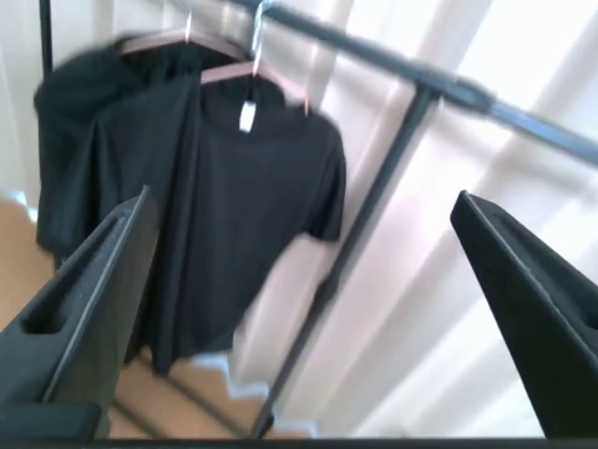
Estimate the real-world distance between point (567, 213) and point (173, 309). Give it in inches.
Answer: 28.3
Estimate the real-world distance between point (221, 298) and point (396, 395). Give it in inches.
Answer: 19.8
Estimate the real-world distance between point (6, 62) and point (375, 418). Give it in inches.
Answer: 57.0
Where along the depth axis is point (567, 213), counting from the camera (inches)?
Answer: 25.6
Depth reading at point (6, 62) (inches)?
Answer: 43.9
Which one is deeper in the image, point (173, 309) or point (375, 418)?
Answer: point (375, 418)
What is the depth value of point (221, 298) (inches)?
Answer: 34.1
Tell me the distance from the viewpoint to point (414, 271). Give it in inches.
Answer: 35.2
